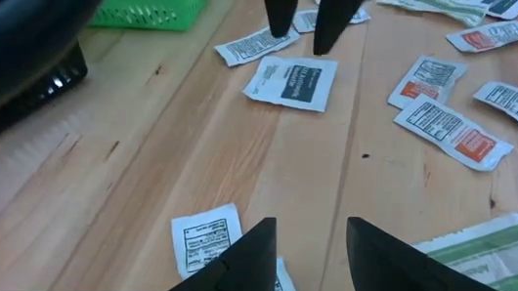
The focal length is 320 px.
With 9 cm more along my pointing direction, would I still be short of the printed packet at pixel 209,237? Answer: No
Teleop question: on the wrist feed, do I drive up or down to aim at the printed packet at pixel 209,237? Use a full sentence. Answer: Judging by the wrist camera, the tool tip reaches alignment with the printed packet at pixel 209,237 by moving down.
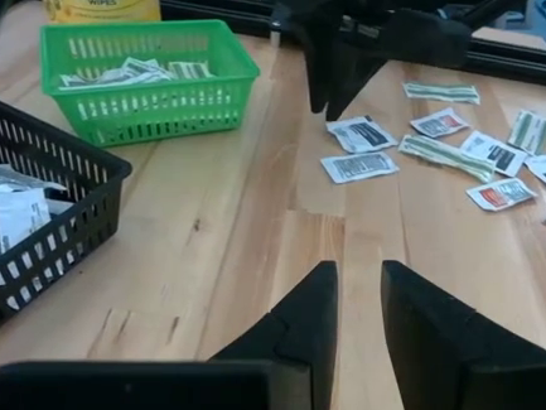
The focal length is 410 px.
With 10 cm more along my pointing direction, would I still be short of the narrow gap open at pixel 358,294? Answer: Yes
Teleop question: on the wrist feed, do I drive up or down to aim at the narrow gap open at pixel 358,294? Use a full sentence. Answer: Judging by the wrist camera, the tool tip reaches alignment with the narrow gap open at pixel 358,294 by moving down.
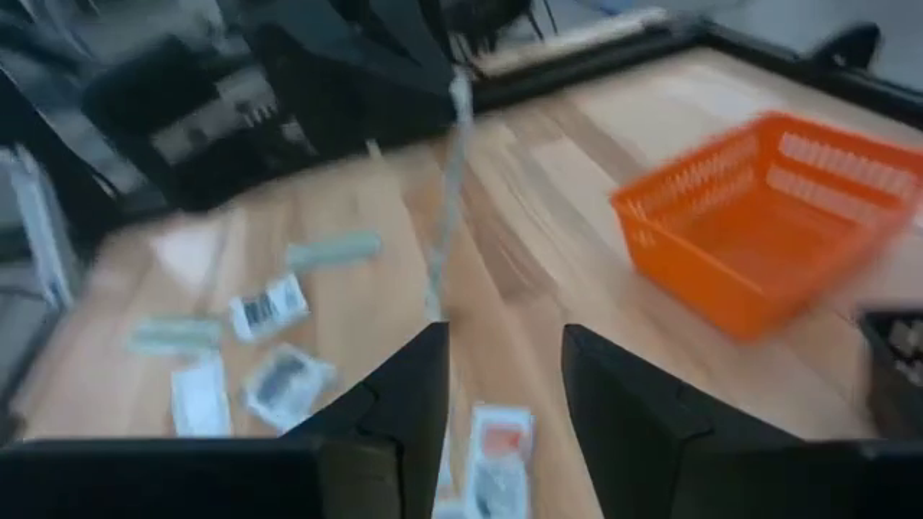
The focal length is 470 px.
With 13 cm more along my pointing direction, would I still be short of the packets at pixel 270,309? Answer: Yes
